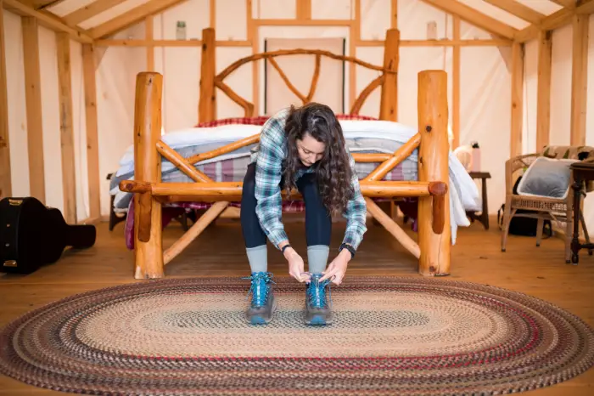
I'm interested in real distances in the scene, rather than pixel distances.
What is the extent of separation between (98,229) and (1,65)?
1.40 metres

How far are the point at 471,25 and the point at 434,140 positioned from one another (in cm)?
264

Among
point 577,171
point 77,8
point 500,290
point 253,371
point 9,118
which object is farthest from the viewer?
point 77,8

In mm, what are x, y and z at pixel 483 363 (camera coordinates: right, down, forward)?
(465, 412, 1482)

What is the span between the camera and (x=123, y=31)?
4.77 m

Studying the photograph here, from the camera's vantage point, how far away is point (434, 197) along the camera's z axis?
2488 mm

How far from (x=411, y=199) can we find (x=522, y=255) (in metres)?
0.74

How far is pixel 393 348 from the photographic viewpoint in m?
1.59

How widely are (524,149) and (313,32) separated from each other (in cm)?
192

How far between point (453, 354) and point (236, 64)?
3.45 m

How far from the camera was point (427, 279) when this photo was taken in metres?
2.51

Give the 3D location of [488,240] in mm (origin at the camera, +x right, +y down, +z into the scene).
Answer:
(1184, 260, 3670)

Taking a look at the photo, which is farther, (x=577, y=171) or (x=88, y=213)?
(x=88, y=213)

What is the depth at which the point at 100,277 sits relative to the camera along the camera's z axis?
2609 mm

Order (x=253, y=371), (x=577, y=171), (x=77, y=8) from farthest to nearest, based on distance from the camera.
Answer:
(x=77, y=8) > (x=577, y=171) > (x=253, y=371)

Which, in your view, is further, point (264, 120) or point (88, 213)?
point (88, 213)

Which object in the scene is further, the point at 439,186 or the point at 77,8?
the point at 77,8

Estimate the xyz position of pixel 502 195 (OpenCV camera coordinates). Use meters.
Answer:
(1.68, -0.02, 4.85)

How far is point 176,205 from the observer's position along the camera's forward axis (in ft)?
9.08

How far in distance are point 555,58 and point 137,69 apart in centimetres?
316

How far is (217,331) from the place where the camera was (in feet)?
5.79

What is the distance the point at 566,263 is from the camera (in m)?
2.88

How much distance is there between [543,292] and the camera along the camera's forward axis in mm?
2262
